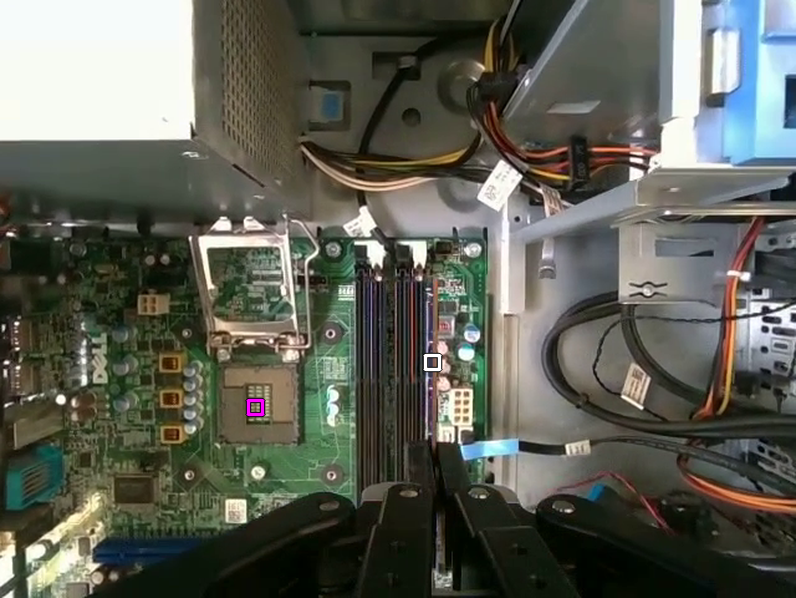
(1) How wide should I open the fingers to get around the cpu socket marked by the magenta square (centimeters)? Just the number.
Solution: 4.1
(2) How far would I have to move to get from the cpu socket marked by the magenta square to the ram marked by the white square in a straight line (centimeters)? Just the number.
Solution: 9.5
